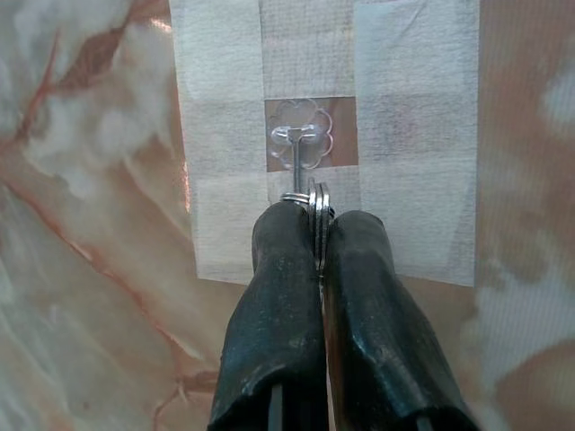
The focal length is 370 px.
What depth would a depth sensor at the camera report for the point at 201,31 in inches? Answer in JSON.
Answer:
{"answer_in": 5.0}
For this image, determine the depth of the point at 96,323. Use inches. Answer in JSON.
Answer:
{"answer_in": 7.3}
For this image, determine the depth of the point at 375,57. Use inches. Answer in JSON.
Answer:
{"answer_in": 4.3}
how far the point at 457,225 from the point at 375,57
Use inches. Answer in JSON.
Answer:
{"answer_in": 2.3}
